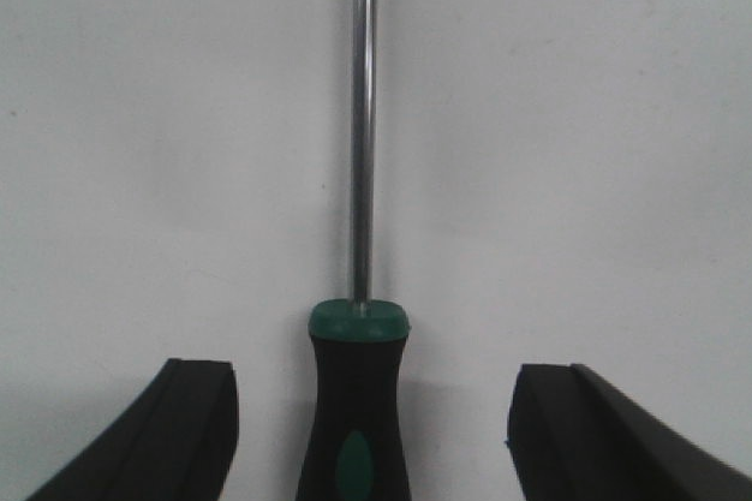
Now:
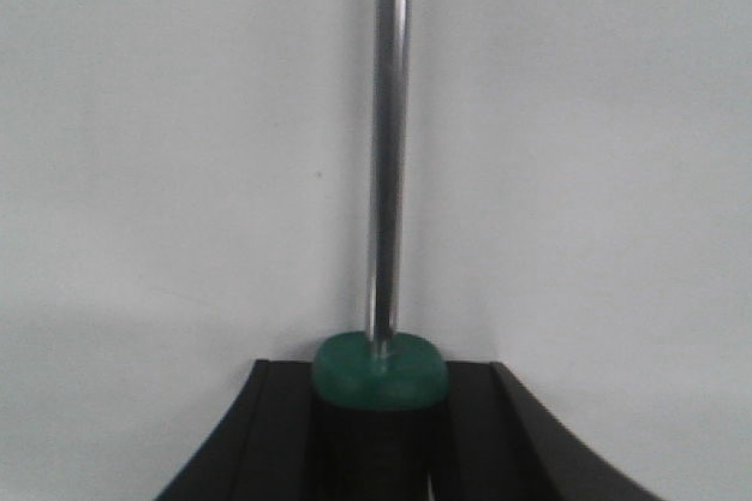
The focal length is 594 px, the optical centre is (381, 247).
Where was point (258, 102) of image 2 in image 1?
[268, 141]
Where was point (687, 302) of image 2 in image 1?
[576, 290]
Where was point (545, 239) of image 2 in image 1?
[472, 243]
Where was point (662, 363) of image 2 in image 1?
[560, 337]
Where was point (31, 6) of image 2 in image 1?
[109, 72]
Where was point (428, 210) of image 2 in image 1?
[388, 220]
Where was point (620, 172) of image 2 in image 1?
[523, 195]
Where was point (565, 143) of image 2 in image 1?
[484, 174]
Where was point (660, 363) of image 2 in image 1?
[559, 337]
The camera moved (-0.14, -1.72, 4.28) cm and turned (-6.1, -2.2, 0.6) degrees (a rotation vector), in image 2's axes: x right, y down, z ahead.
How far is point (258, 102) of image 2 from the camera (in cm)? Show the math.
Match in image 1: (268, 141)
Lens distortion: small
Corrected for the turn = (268, 141) rotated by (6.1, 2.2, -0.6) degrees = (288, 76)
Disparity in x = 288 - 258 = 30 px
Pixels from centre = 288 - 381 = -93 px
Depth = (focal length * move right - pixels from centre * move ahead) / disparity = (594 * (-0.14) - (-93) * 4.28) / 30 = (-83.16 - (-398.04)) / 30 = 314.88 / 30 = 10.5 cm
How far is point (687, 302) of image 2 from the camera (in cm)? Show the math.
Match in image 1: (576, 290)
Lens distortion: small
Corrected for the turn = (576, 290) rotated by (6.1, 2.2, -0.6) degrees = (601, 225)
Disparity in x = 601 - 687 = -86 px
Pixels from centre = 601 - 381 = 220 px
Depth = (focal length * move right - pixels from centre * move ahead) / disparity = (594 * (-0.14) - 220 * 4.28) / (-86) = (-83.16 - 941.6) / (-86) = -1024.76 / (-86) = 11.9 cm
